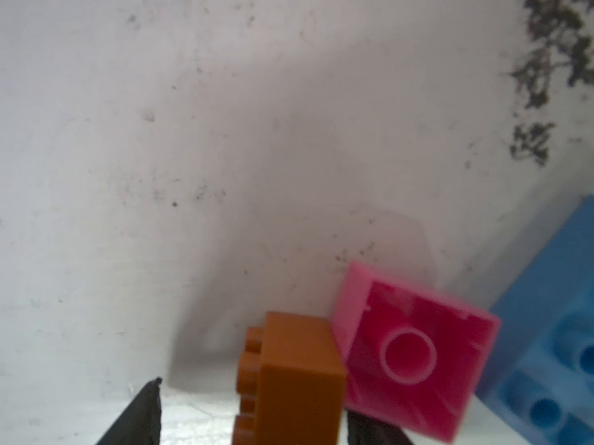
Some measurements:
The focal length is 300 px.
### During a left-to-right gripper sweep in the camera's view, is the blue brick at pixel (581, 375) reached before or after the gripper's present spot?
after

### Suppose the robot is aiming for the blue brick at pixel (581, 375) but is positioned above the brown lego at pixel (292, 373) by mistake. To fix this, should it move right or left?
right

